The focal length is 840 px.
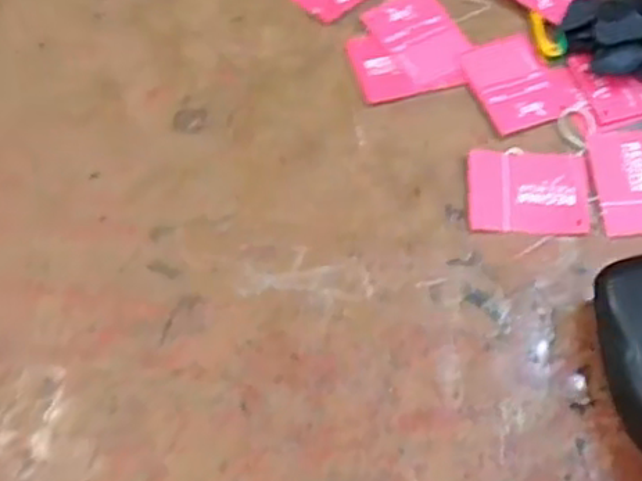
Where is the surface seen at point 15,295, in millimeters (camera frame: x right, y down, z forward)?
(-172, 33, 504)

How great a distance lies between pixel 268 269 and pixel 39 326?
0.131m

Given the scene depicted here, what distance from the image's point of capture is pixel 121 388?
47.1 centimetres

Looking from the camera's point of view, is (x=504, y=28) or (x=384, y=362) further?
(x=504, y=28)

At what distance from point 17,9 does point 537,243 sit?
38.5 cm

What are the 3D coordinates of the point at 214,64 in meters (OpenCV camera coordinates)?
(-0.068, -0.115, 0.577)

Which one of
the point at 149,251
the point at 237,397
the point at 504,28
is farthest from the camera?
the point at 504,28

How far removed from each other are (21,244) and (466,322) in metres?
0.263

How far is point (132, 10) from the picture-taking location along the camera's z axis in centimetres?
60.5

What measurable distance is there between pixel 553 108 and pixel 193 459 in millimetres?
309

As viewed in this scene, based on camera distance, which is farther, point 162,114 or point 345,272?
point 162,114

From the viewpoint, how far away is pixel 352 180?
1.731ft

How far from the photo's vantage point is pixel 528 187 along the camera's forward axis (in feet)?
1.685

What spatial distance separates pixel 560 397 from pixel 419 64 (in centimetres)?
24.2

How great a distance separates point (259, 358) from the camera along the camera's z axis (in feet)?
1.553

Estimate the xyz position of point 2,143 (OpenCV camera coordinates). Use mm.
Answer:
(-192, -58, 549)

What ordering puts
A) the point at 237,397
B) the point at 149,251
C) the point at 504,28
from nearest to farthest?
1. the point at 237,397
2. the point at 149,251
3. the point at 504,28

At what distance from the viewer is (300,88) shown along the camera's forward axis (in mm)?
559

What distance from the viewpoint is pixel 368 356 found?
0.468 meters

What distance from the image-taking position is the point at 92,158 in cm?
54.0

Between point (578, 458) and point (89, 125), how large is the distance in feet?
1.173

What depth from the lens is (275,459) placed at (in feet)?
1.458

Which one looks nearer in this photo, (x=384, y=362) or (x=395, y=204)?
(x=384, y=362)
